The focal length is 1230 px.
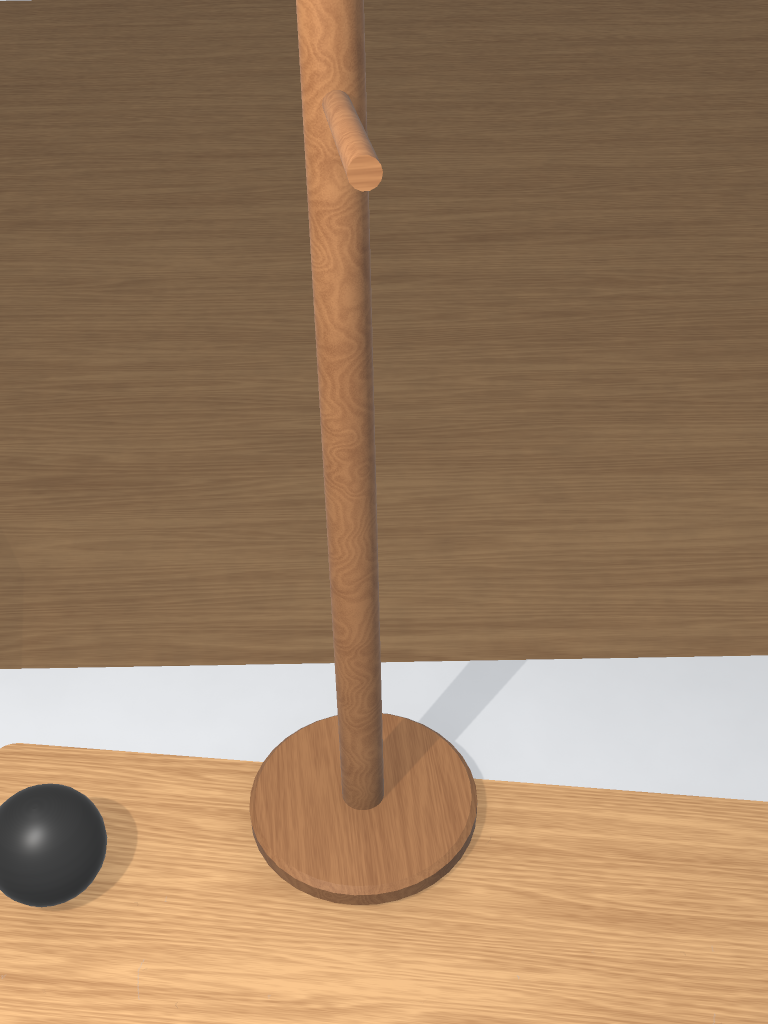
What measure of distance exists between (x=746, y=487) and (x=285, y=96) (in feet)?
7.173

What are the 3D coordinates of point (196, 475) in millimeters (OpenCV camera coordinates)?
(-338, -66, 2221)

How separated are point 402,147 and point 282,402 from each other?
51.03 inches

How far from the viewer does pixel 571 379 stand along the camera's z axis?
2452 millimetres

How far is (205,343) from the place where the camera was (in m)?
2.586

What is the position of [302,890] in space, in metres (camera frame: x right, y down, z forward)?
(-0.039, 0.182, 0.593)

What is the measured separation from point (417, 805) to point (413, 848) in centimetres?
2.6

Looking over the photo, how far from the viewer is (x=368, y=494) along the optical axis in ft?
1.633

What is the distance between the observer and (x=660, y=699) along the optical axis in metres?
0.695

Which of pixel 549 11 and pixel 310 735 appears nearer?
pixel 310 735

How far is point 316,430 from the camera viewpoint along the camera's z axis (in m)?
2.326

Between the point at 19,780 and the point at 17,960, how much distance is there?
0.355 feet

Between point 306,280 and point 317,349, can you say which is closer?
point 317,349

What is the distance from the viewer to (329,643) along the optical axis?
1877 mm

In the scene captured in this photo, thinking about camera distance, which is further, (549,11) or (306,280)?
(549,11)

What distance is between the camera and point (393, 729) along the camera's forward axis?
0.659 m

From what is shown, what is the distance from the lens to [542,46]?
13.288ft
